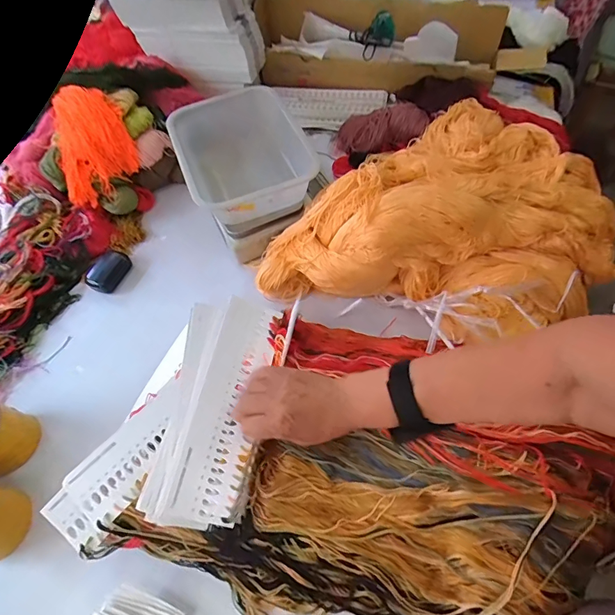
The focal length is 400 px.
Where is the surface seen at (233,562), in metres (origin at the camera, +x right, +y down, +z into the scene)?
(-0.082, 0.284, 0.450)

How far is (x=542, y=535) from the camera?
1.348 feet

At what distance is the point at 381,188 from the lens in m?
0.575

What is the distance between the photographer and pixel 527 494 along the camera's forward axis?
1.351 feet

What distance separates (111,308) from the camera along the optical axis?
688mm

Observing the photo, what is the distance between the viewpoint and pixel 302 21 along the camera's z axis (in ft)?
2.910

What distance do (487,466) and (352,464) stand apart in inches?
5.60

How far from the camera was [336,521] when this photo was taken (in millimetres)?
437

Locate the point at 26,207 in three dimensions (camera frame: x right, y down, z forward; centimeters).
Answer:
(-50.7, -17.9, 72.8)

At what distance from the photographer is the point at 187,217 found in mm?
767

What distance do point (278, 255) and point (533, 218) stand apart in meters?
0.374

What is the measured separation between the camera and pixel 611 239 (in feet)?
2.164

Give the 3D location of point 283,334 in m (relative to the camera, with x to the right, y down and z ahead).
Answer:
(-0.033, 0.037, 0.547)

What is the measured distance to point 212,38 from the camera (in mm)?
812

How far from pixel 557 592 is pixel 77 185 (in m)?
0.885

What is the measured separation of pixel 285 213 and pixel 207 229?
16.7cm

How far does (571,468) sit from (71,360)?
0.691 m

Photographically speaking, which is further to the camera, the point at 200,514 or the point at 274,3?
the point at 274,3

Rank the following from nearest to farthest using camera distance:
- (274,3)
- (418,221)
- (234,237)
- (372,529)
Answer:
(372,529) → (418,221) → (234,237) → (274,3)

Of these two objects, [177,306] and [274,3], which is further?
[274,3]

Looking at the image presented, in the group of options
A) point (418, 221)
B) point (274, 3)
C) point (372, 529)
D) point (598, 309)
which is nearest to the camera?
point (372, 529)

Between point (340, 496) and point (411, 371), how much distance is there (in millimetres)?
168

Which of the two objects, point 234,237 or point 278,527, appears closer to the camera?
point 278,527
